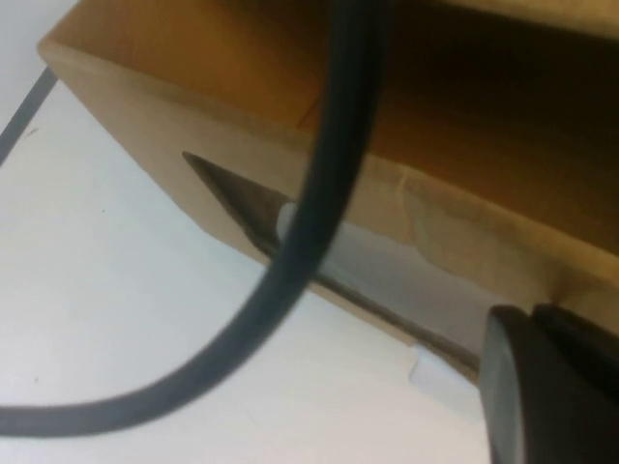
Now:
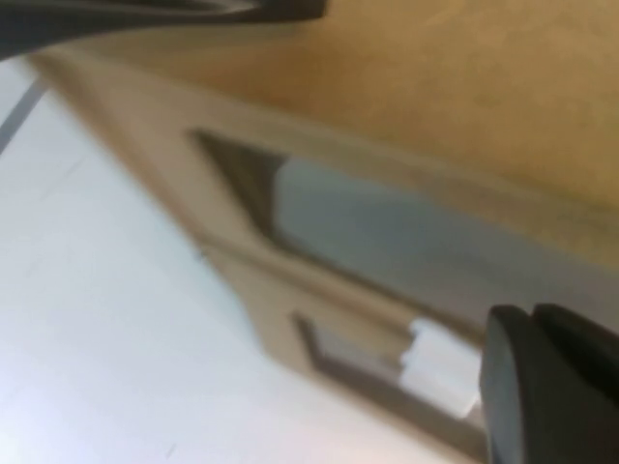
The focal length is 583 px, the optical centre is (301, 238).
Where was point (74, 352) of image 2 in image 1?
[132, 269]
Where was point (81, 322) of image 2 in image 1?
[137, 242]
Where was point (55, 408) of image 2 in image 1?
[116, 320]
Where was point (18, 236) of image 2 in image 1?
[71, 161]
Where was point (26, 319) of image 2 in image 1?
[83, 239]
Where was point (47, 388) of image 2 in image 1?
[107, 302]
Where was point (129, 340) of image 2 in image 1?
[183, 259]
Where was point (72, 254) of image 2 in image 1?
[124, 178]
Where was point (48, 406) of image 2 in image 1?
[109, 319]
